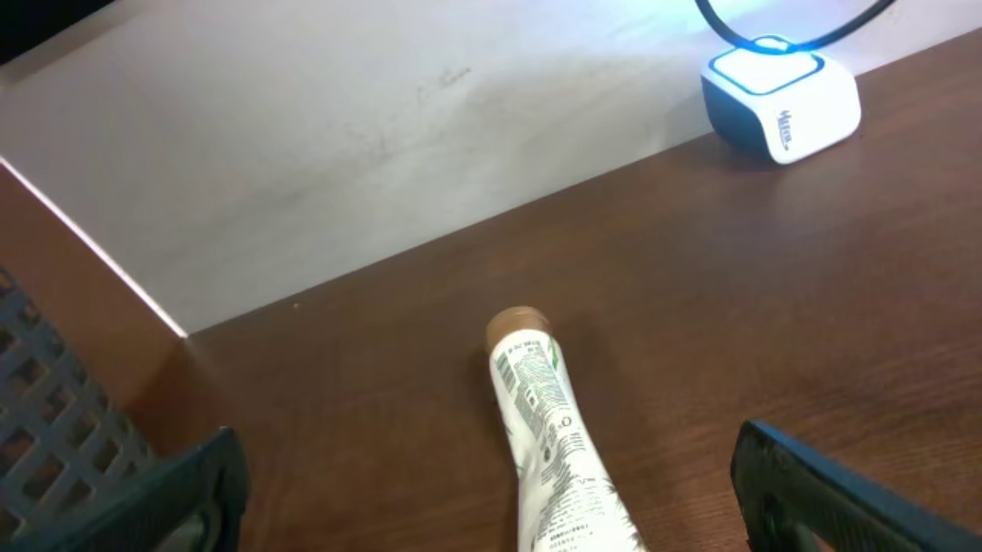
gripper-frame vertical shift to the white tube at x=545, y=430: down: 12 cm
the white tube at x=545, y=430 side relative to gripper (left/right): right
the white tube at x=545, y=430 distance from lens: 26 cm
